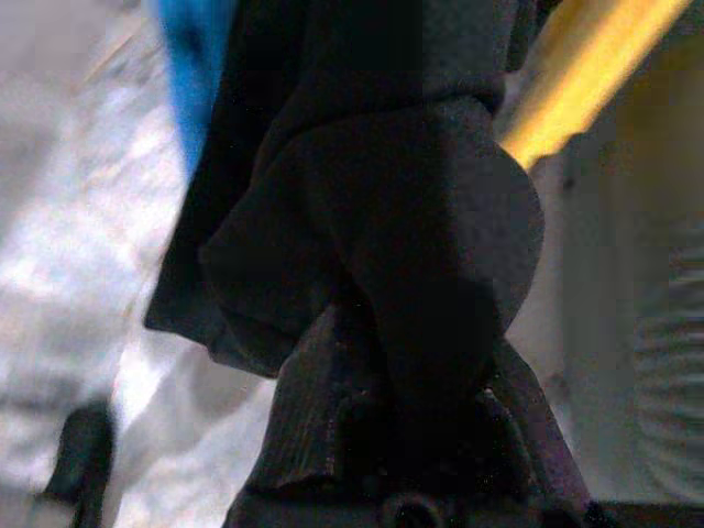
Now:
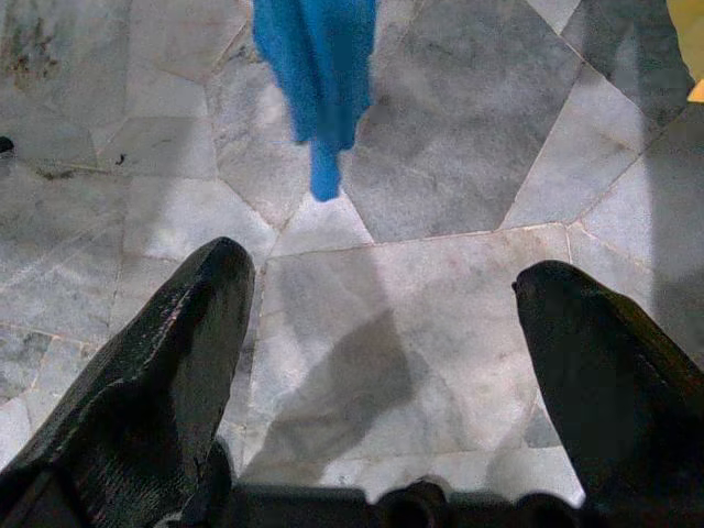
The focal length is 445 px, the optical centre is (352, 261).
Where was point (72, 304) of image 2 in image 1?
out of view
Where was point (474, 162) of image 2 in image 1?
hidden
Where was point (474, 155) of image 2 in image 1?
hidden
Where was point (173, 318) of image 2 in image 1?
on the gripper
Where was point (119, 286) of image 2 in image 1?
out of view
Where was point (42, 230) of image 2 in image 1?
out of view
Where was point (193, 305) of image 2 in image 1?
on the gripper
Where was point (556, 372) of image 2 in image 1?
on the gripper
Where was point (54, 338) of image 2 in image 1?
out of view
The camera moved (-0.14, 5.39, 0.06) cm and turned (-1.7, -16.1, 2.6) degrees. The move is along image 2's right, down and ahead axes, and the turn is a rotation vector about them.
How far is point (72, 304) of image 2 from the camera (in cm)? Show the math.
Match in image 1: out of view, so can't triangulate
Depth ≈ 73.3 cm
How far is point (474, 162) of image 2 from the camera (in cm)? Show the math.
Match in image 1: hidden, so can't triangulate
Depth ≈ 68.5 cm
